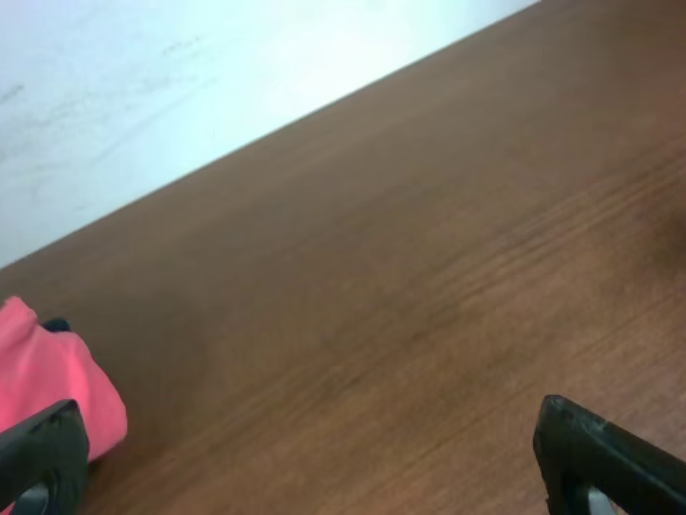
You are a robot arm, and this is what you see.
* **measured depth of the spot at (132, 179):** 22 inches.
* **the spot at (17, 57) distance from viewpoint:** 18 inches.
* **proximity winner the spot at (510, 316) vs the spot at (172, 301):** The spot at (510, 316).
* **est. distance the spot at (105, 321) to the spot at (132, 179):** 9 inches.
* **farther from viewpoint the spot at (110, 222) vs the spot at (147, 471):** The spot at (110, 222).
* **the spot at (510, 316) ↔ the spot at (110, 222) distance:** 19 inches.
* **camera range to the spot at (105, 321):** 16 inches.
